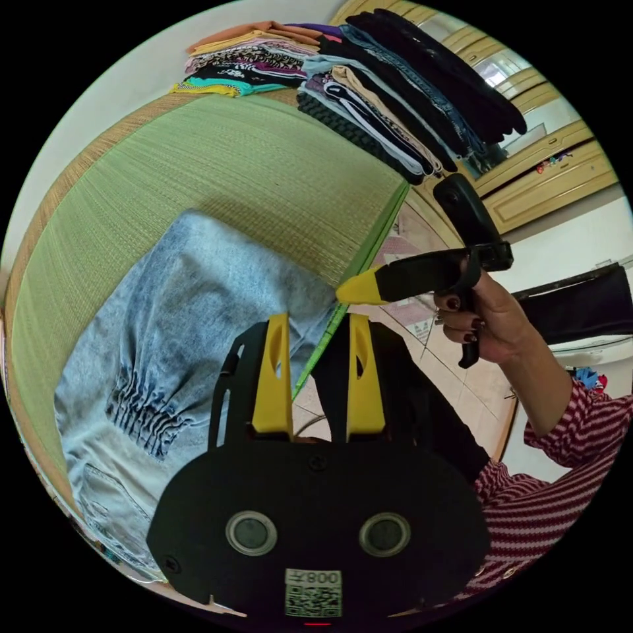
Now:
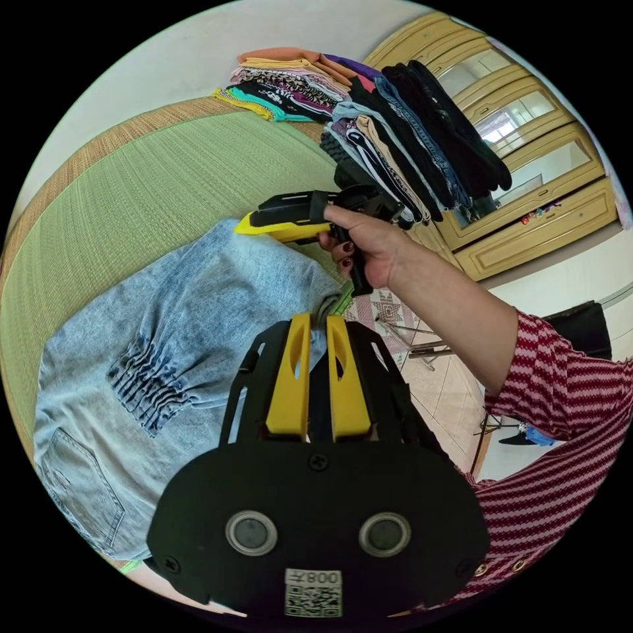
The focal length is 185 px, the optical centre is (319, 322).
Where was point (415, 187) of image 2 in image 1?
[418, 135]
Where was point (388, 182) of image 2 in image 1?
[385, 133]
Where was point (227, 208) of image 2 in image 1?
[195, 200]
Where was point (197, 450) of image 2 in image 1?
hidden
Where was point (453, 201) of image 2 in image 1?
[466, 147]
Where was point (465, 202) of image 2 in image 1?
[479, 147]
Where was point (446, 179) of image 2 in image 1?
[452, 123]
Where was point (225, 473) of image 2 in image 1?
on the gripper
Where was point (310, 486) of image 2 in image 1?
on the gripper
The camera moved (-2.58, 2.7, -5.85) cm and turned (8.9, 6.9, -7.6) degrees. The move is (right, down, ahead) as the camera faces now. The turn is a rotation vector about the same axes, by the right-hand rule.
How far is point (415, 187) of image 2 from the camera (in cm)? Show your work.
Match in image 1: (418, 135)
Lens distortion: too large to triangulate
Depth by eye ≈ 40.4 cm
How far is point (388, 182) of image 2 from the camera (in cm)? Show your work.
Match in image 1: (385, 133)
Lens distortion: too large to triangulate
Depth by eye ≈ 42.7 cm
